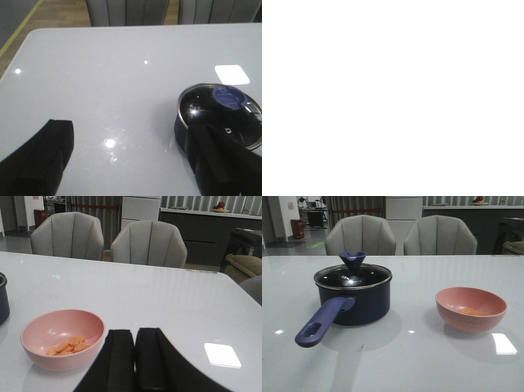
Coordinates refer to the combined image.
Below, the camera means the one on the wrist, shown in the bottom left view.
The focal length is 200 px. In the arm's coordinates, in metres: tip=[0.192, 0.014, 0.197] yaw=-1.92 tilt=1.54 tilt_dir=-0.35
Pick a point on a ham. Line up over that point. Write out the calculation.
Ham: pixel (67, 345)
Spot straight below the gripper: (134, 344)
Offset right in the image ≈ -0.113 m
Offset up in the image ≈ 0.204 m
Image right, in the arm's axes = (cos(yaw), sin(yaw)) = (cos(-1.92), sin(-1.92)) = (-0.342, -0.940)
Image up, in the arm's axes = (-sin(yaw), cos(yaw)) = (0.940, -0.342)
Move = offset right × image right + offset up × image up = -0.113 × (-0.342, -0.940) + 0.204 × (0.940, -0.342) = (0.230, 0.036) m
Target = tip + move = (0.192, 0.014) + (0.230, 0.036) = (0.422, 0.050) m
Distance to move = √(0.230² + 0.036²) = 0.233 m
Already lined up (within 0.02 m)? 0.233 ≥ 0.02, so no
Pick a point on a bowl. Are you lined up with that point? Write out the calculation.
Bowl: pixel (62, 338)
Spot straight below the gripper: (134, 344)
Offset right in the image ≈ -0.126 m
Offset up in the image ≈ 0.219 m
Image right, in the arm's axes = (cos(yaw), sin(yaw)) = (cos(-1.92), sin(-1.92)) = (-0.342, -0.940)
Image up, in the arm's axes = (-sin(yaw), cos(yaw)) = (0.940, -0.342)
Move = offset right × image right + offset up × image up = -0.126 × (-0.342, -0.940) + 0.219 × (0.940, -0.342) = (0.249, 0.044) m
Target = tip + move = (0.192, 0.014) + (0.249, 0.044) = (0.441, 0.058) m
Distance to move = √(0.249² + 0.044²) = 0.253 m
Lined up (within 0.02 m)? 0.253 ≥ 0.02, so no
